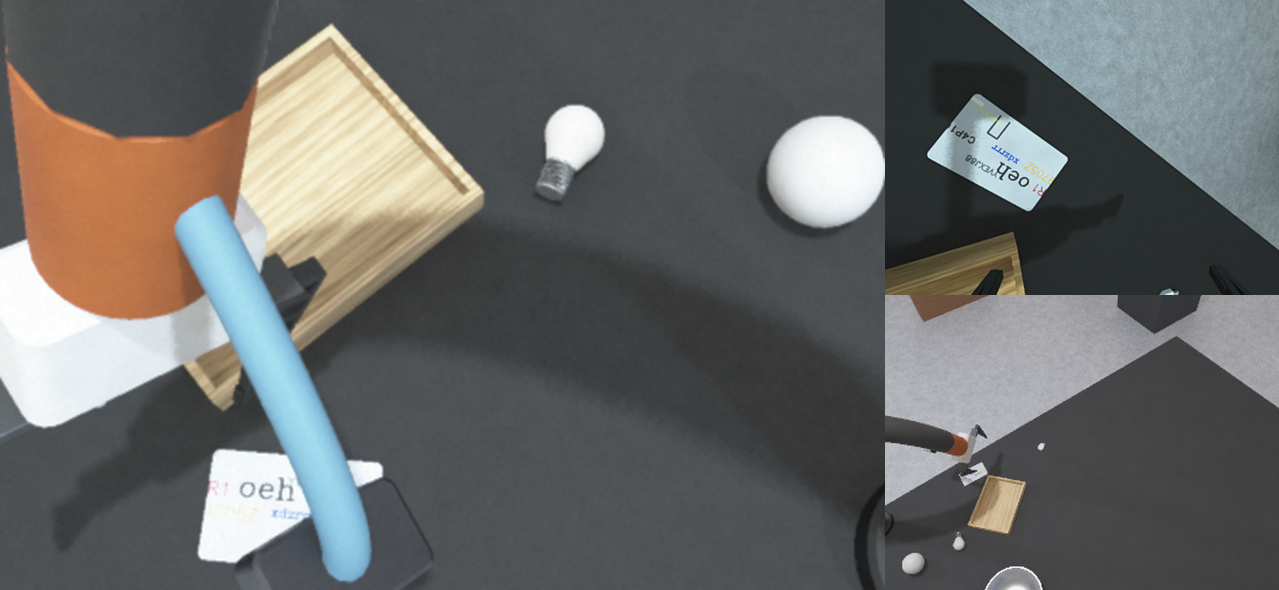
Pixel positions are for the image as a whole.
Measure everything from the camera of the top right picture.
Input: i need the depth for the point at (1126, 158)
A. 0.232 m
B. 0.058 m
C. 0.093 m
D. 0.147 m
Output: A. 0.232 m
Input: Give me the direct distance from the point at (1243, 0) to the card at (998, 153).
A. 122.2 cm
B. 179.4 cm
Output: B. 179.4 cm
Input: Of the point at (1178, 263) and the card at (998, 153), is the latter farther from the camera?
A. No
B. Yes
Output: A. No
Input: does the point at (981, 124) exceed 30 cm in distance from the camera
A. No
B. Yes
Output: A. No
